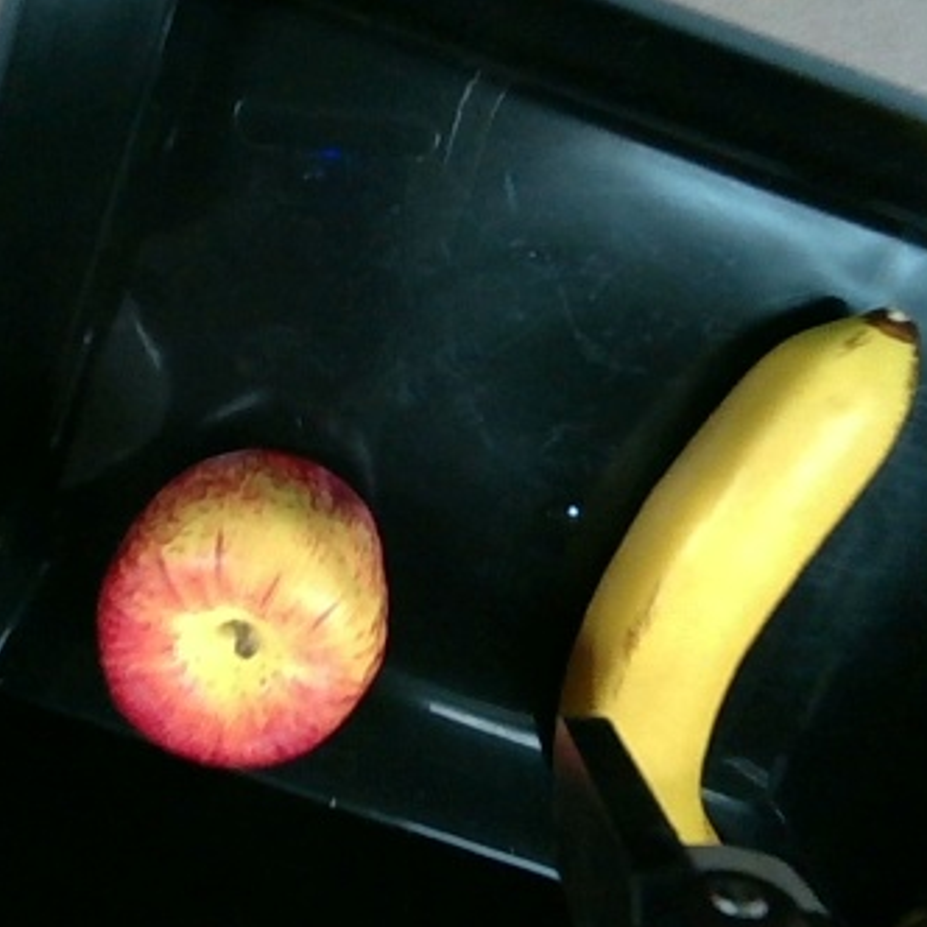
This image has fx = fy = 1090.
Input: Does the apple near 244,598 measure wider than 3 centimeters across?
Output: yes
